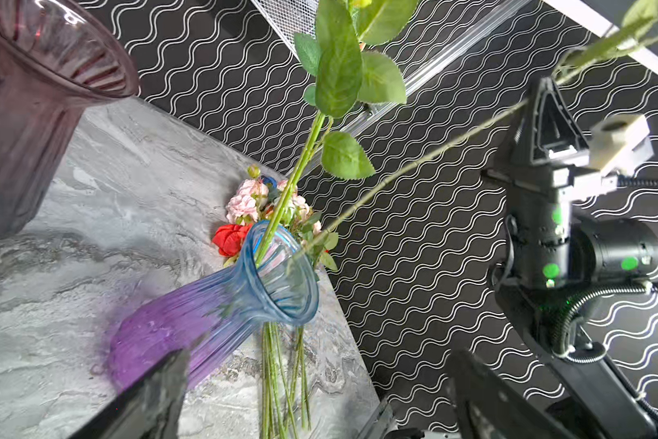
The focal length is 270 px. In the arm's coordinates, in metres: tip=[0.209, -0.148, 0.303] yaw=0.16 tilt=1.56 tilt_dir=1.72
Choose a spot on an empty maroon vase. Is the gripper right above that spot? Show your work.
Empty maroon vase: at (20, 99)
Going straight down, the gripper lands: below the picture
Error right in the picture ≈ -0.177 m
Error up in the picture ≈ 0.139 m
Picture right, in the arm's axes = (cos(yaw), sin(yaw)) = (cos(0.16), sin(0.16)) = (0.987, 0.159)
Picture up, in the arm's axes = (-sin(yaw), cos(yaw)) = (-0.159, 0.987)
Move = error right × picture right + error up × picture up = -0.177 × (0.987, 0.159) + 0.139 × (-0.159, 0.987) = (-0.197, 0.109) m
Target = tip + move = (0.209, -0.148) + (-0.197, 0.109) = (0.012, -0.039) m
Distance to move = √((-0.197)² + 0.109²) = 0.225 m
Lined up (within 0.02 m)? 0.225 ≥ 0.02, so no
